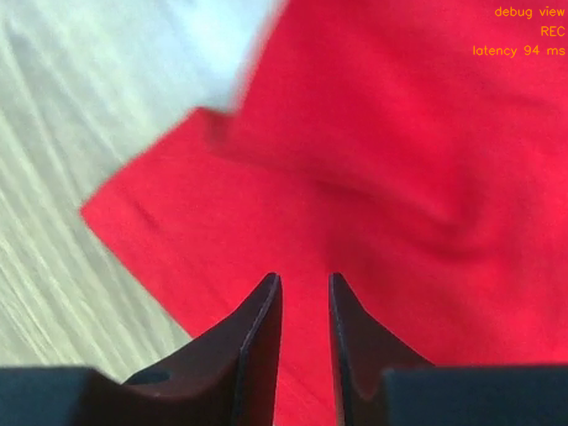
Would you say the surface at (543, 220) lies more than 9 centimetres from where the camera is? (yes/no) yes
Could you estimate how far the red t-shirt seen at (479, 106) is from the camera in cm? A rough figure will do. about 16 centimetres
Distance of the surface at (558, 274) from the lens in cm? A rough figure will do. about 16 centimetres
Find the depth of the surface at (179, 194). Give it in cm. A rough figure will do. about 19 centimetres
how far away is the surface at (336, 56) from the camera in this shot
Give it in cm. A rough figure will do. about 16 centimetres
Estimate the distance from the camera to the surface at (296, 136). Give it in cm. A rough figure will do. about 17 centimetres
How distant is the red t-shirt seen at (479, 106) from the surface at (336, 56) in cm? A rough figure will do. about 5 centimetres
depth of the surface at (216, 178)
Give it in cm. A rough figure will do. about 19 centimetres
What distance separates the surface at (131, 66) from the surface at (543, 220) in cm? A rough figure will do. about 16 centimetres
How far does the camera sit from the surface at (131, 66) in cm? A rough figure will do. about 19 centimetres
